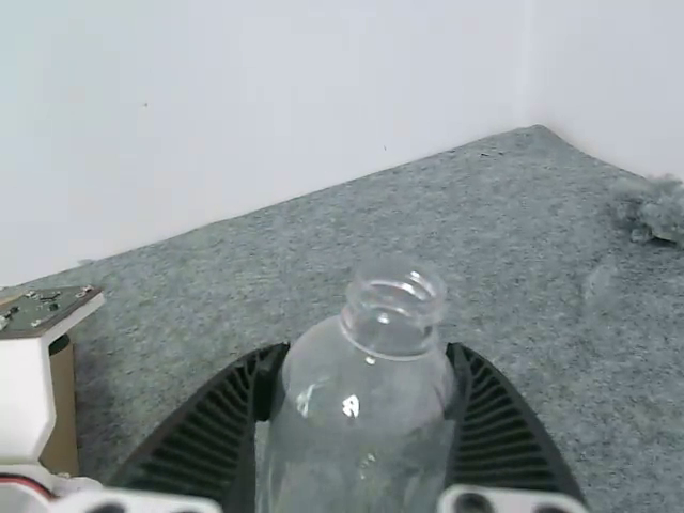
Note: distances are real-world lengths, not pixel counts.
The straight-line distance between pixel (174, 70) and pixel (476, 317) is 0.324 m.
Relative to the camera, pixel (182, 269) sits at a depth of 0.436 m.
Looking at pixel (174, 70) and pixel (556, 357), what sits nearer the lens is pixel (556, 357).
The range offset of pixel (238, 89) beyond pixel (476, 317) is 0.101 m.
